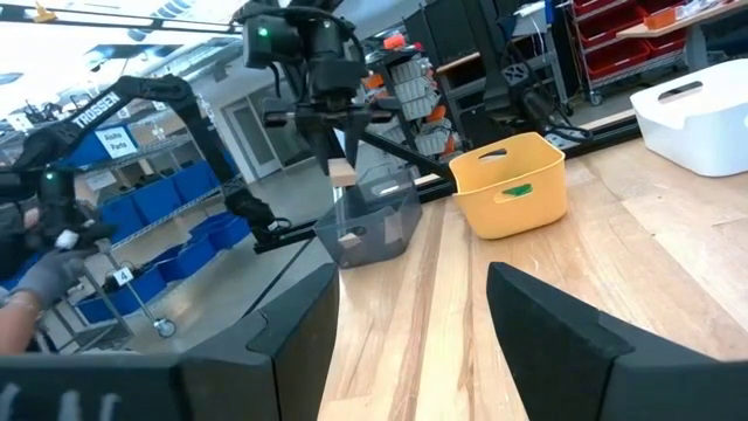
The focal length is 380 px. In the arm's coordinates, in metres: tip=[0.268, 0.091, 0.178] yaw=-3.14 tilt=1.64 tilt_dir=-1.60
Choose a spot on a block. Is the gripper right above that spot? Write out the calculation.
Block: at (340, 173)
Where the gripper would land: below the image
Error right in the image ≈ -0.064 m
Error up in the image ≈ 0.379 m
Image right, in the arm's axes = (cos(yaw), sin(yaw)) = (cos(-3.14), sin(-3.14)) = (-1.000, -0.002)
Image up, in the arm's axes = (-sin(yaw), cos(yaw)) = (0.002, -1.000)
Move = error right × image right + error up × image up = -0.064 × (-1.000, -0.002) + 0.379 × (0.002, -1.000) = (0.065, -0.379) m
Target = tip + move = (0.268, 0.091) + (0.065, -0.379) = (0.333, -0.288) m
Length of the move = √(0.065² + (-0.379)²) = 0.385 m
Lined up (within 0.02 m)? 0.385 ≥ 0.02, so no
